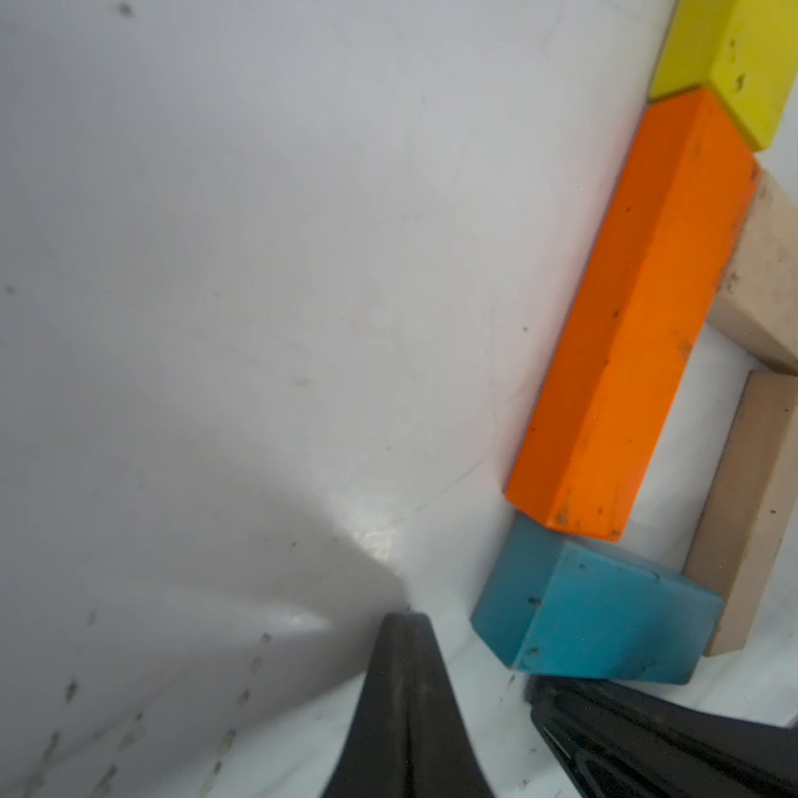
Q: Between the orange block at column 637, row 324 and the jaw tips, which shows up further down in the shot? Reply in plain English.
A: In the shot, the jaw tips appear further down.
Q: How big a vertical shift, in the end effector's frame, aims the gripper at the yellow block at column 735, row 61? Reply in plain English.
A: Go 10 centimetres up.
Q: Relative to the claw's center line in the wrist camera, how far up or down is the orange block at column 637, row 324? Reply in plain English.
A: Jog 6 centimetres up.
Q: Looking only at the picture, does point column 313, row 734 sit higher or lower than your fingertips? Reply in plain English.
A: In the picture, point column 313, row 734 appears lower than the fingertips.
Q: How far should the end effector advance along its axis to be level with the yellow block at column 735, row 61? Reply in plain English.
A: Close to 4 centimetres.
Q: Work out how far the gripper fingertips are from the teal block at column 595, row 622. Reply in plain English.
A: It's 5 centimetres.
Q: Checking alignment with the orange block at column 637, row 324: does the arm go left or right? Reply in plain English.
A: I'm going with right.
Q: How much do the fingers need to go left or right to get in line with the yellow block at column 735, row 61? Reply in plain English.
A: It comes to 7 centimetres to the right.
